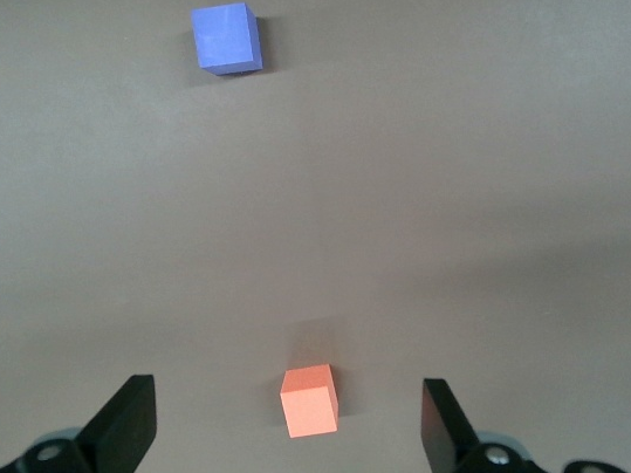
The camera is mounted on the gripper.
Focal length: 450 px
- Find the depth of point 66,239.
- I'd say 0.596 meters.
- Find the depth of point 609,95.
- I'd say 0.521 meters.
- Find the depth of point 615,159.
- I'd say 0.537 meters.
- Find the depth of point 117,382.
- I'd say 0.639 meters.
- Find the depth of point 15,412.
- I'd say 0.658 meters.
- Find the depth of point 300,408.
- I'd say 0.571 meters.
